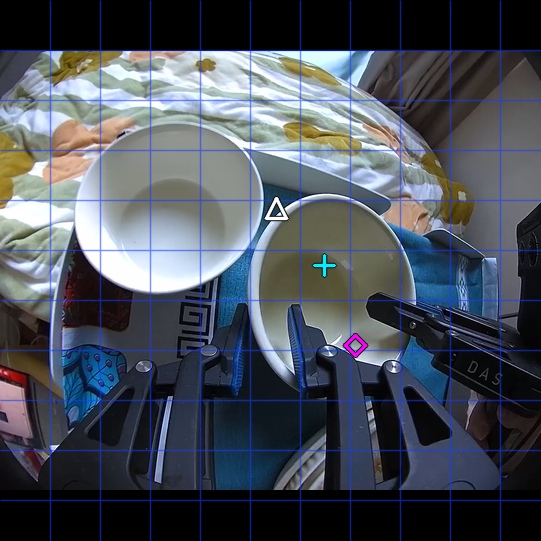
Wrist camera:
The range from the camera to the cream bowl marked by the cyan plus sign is 151mm.
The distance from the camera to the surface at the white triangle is 173mm.
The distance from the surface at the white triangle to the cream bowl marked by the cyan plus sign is 63mm.
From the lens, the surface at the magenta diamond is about 136mm away.
